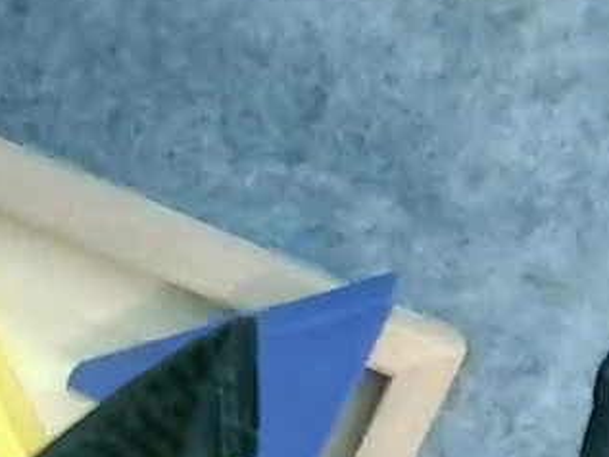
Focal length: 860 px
Question: Say the depth of pixel (481, 208). [cm] Don't use digits.
Answer: fifteen centimetres

Question: how far away is the dark blue triangle located at (300, 369) from the camera in this shot
[cm] Don't use digits.
Answer: fourteen centimetres

Question: Please report the distance between the lens and pixel (294, 89). [cm] Don't use digits.
Answer: fifteen centimetres

Question: What is the direct line distance between pixel (544, 383) and the dark blue triangle located at (300, 369)? [cm] Don't use digits.
Answer: five centimetres

Question: Estimate the true distance between pixel (114, 287) and pixel (8, 150). [cm] Don't use digits.
Answer: three centimetres

Question: Please report the distance between the lens and pixel (308, 102). [cm] Don't use digits.
Answer: fifteen centimetres

Question: Let me know the depth of pixel (8, 150). [cm] Don't use digits.
Answer: sixteen centimetres

